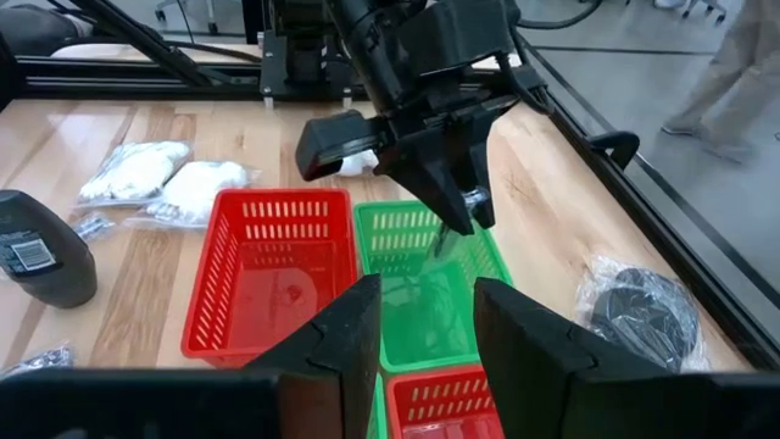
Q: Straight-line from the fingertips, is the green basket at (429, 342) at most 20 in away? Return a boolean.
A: true
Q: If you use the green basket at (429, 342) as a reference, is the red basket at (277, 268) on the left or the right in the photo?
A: left
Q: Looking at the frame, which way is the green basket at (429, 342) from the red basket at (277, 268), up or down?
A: down
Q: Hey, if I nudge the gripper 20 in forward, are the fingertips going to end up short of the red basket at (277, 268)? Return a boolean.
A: false
